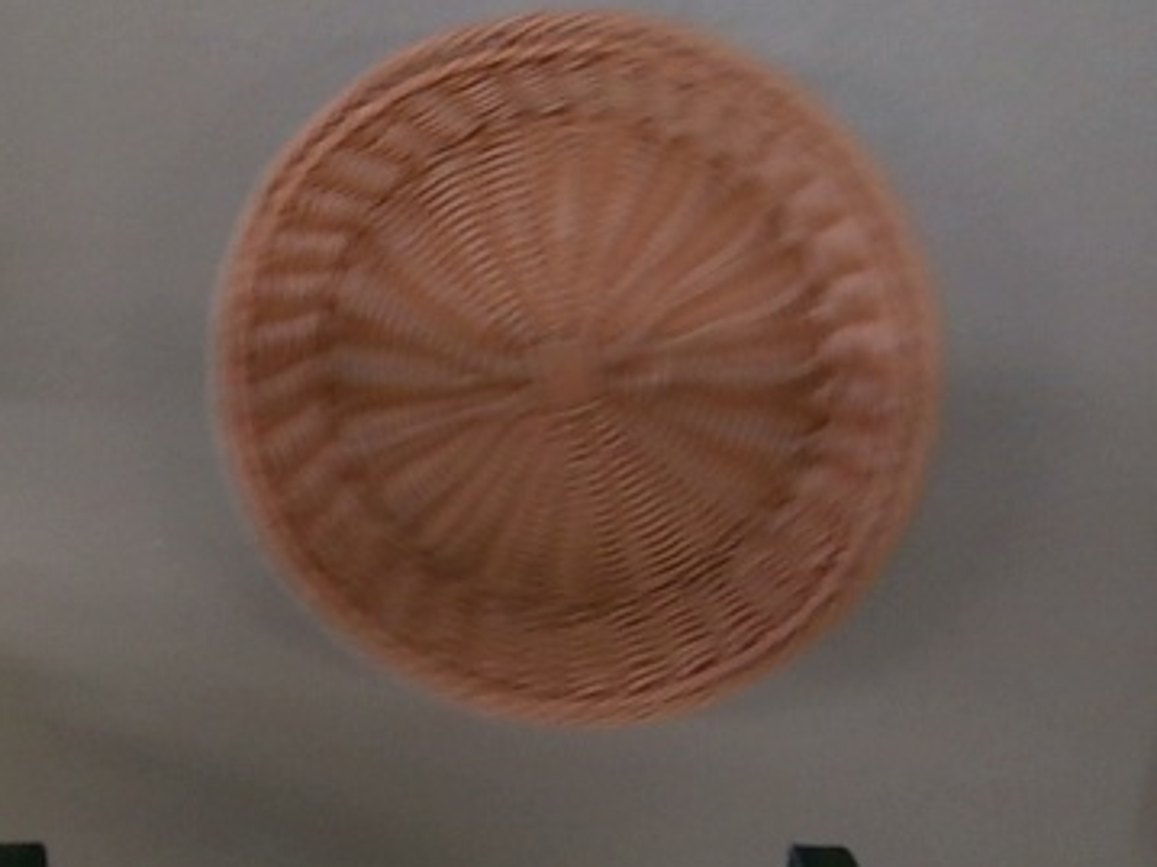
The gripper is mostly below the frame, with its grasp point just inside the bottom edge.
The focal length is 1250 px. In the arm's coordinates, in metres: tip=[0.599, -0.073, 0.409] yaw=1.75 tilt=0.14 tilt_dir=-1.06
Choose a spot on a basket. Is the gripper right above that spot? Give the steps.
Basket: at (578, 365)
Where the gripper would land: (609, 392)
Gap right in the picture ≈ -0.014 m
Gap up in the picture ≈ 0.012 m
Picture right, in the arm's axes = (cos(yaw), sin(yaw)) = (cos(1.75), sin(1.75)) = (-0.178, 0.984)
Picture up, in the arm's axes = (-sin(yaw), cos(yaw)) = (-0.984, -0.178)
Move = gap right × picture right + gap up × picture up = -0.014 × (-0.178, 0.984) + 0.012 × (-0.984, -0.178) = (-0.009, -0.016) m
New position = tip + move = (0.599, -0.073) + (-0.009, -0.016) = (0.590, -0.089) m
Length of the move = √((-0.009)² + (-0.016)²) = 0.018 m
Lined up (within 0.02 m)? 0.018 < 0.02, so yes
